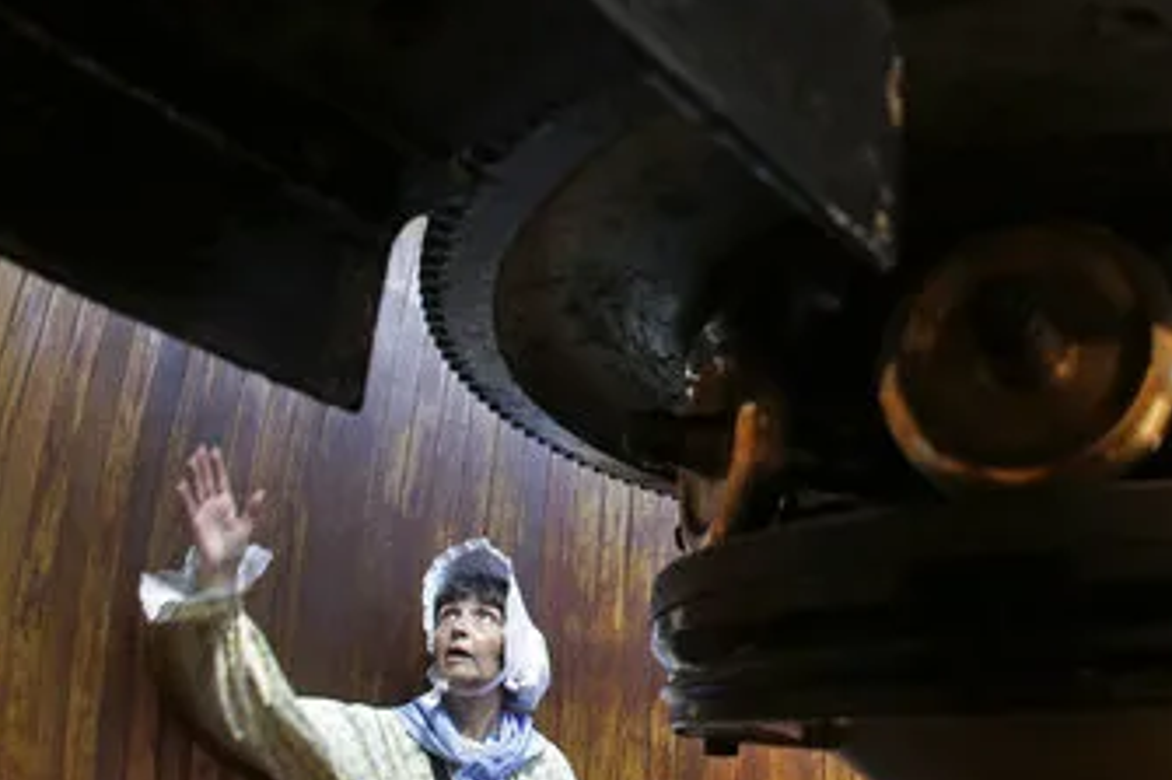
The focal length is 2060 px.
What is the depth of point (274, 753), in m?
3.11
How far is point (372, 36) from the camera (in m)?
1.15
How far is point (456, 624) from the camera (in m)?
3.27
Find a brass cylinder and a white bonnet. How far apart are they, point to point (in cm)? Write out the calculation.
Brass cylinder: pixel (1033, 362), depth ≈ 122.6 cm
White bonnet: pixel (519, 620), depth ≈ 338.3 cm
Difference in the image plane ≈ 76.8 cm
Depth difference = 338.3 - 122.6 = 215.7 cm
Total distance = √(difference in the image plane² + depth difference²) = √(76.8² + 215.7²) = 229.0 cm
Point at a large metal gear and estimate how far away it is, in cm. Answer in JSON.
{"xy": [1159, 131], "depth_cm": 125.8}
